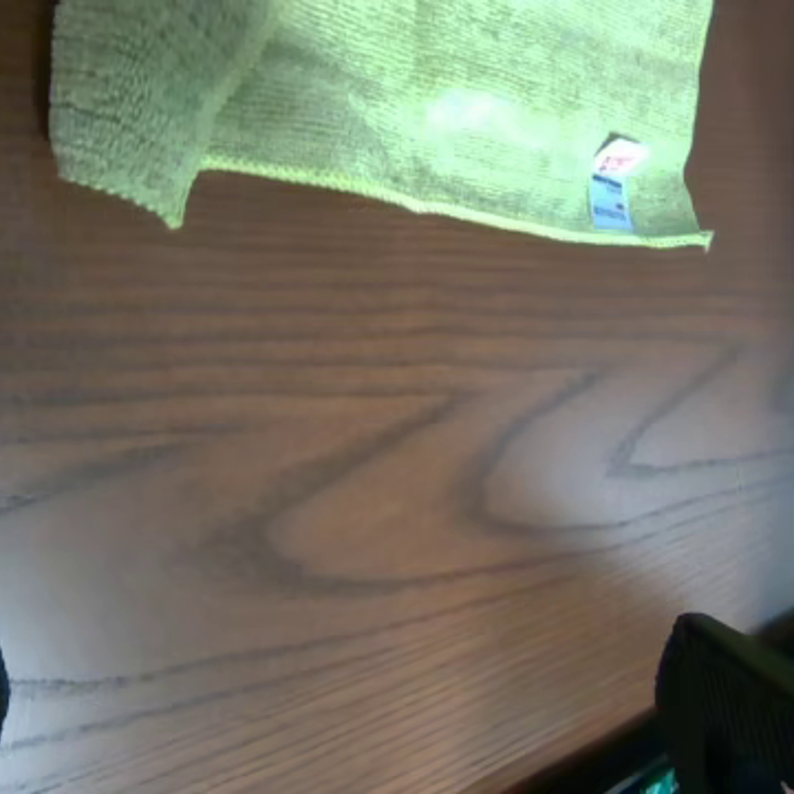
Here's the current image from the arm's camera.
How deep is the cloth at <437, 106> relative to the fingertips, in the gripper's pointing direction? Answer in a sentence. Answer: For the fingertips to be even with the cloth at <437, 106>, the arm must advance 6.9in.
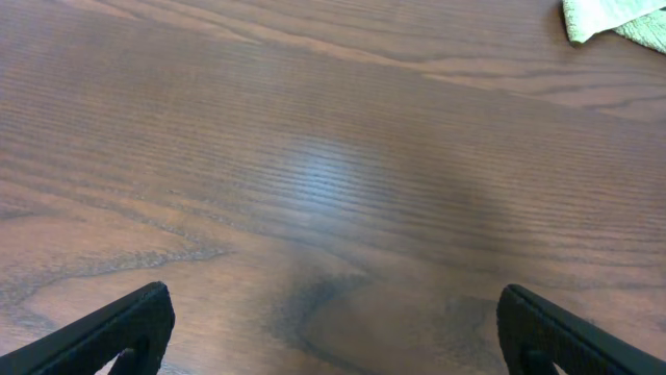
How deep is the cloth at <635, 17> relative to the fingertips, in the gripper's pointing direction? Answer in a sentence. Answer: For the fingertips to be even with the cloth at <635, 17>, the arm must advance 12.2in.
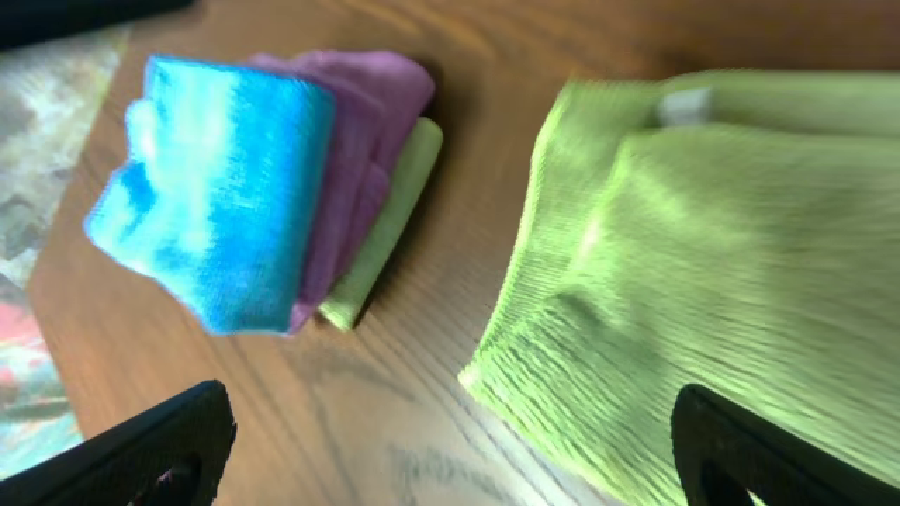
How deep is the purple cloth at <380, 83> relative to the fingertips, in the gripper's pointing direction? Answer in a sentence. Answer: For the fingertips to be even with the purple cloth at <380, 83>, the arm must advance 7.9in.
